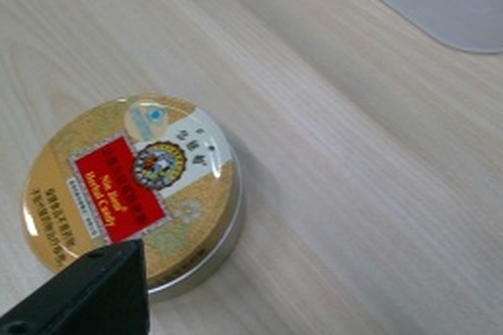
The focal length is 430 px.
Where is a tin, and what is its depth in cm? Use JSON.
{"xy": [133, 193], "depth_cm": 13.4}
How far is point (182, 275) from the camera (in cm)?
12.9
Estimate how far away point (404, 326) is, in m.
0.133
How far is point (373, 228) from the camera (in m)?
0.147
